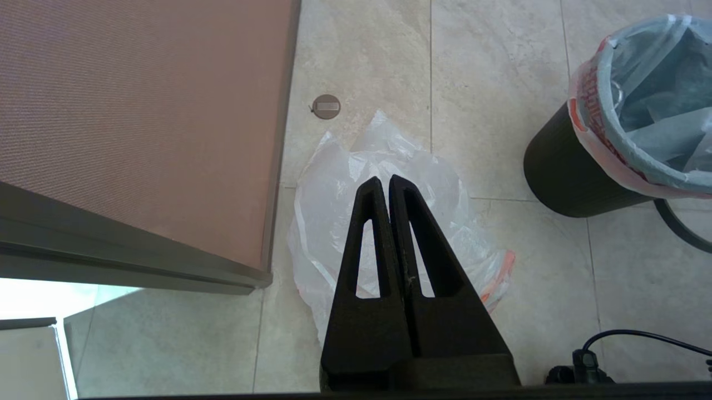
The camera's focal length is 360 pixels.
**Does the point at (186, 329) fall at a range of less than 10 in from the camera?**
No.

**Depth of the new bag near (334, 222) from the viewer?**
52.5 cm.

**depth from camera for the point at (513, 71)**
Somewhere near 84.8 cm.

